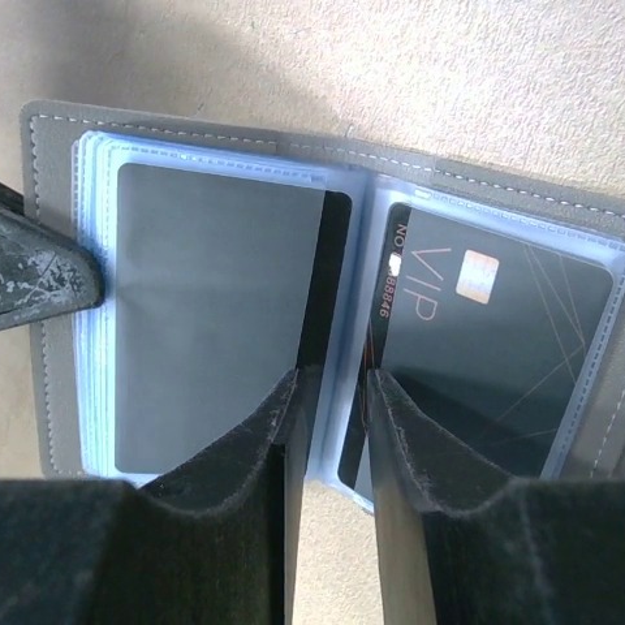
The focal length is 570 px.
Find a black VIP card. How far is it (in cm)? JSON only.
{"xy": [487, 318], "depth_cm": 13.1}
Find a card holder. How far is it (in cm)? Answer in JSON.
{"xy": [537, 233], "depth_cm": 12.2}
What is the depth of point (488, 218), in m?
0.127
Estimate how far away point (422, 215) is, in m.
0.134
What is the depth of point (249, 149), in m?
0.133
